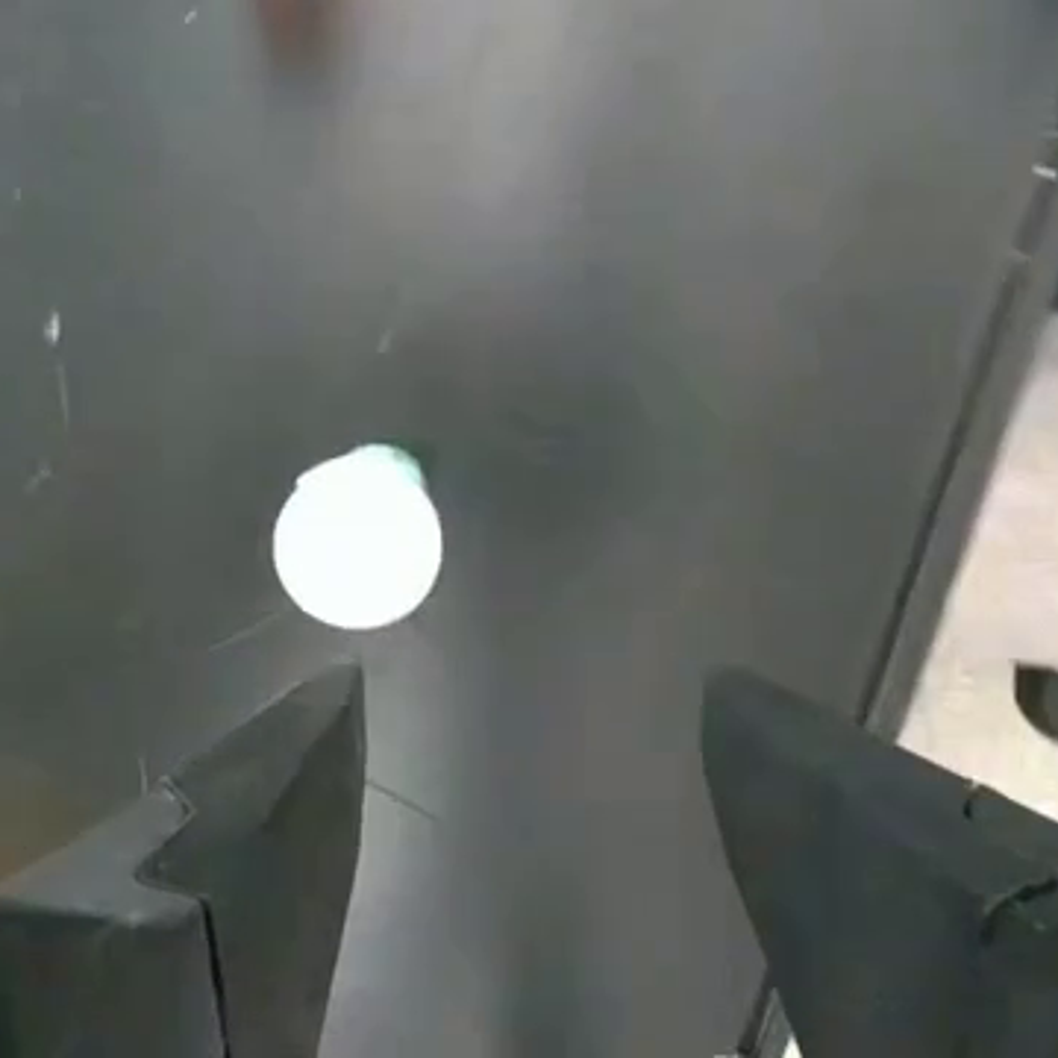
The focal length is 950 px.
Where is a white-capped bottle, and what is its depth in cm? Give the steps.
Position in the image: (360, 551)
Edge pixels: (325, 462), (389, 623)
Span in pixels = sqrt((389 - 325)**2 + (623 - 462)**2) = 173 px
Real span ~ 2.9 cm
Distance from the camera = focal length * real span / span in pixels = 950 * 2.9 / 173 = 15.9 cm
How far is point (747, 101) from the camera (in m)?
0.20
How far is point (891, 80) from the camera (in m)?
0.20
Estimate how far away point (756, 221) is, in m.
0.21
